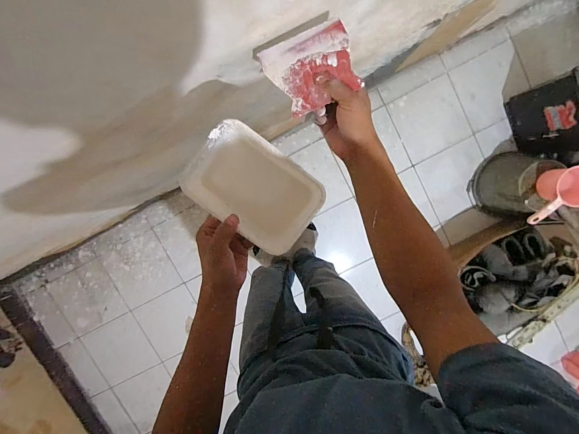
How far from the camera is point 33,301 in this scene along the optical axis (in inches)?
53.62

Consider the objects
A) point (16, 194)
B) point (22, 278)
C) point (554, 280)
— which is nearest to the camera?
point (16, 194)

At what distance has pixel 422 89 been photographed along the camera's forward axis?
125.8 cm

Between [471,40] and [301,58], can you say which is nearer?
[301,58]

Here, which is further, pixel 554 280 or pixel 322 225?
pixel 322 225

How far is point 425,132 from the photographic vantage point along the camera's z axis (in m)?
1.29

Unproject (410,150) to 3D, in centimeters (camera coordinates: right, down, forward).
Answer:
(53.9, -29.7, 130.1)

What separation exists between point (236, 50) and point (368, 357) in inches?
19.95

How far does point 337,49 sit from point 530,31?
1376 millimetres

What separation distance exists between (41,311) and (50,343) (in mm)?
161

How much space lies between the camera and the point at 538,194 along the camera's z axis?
3.550 ft

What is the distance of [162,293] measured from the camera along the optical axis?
1403mm

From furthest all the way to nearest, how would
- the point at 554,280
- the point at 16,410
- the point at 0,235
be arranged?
the point at 16,410 > the point at 554,280 > the point at 0,235

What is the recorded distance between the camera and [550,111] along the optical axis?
1.05 m

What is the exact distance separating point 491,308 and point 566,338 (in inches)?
27.83

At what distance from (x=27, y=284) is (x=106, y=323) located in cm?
38.6

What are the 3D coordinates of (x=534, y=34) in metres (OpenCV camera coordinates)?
(1.038, -0.773, 1.240)

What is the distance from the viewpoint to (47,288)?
53.15 inches

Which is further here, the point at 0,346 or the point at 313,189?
the point at 0,346

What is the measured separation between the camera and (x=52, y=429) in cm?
118.5

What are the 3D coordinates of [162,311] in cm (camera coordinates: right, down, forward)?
(-61.6, 46.0, 142.3)

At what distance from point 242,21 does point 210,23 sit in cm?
4.5

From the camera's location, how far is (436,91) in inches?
49.26
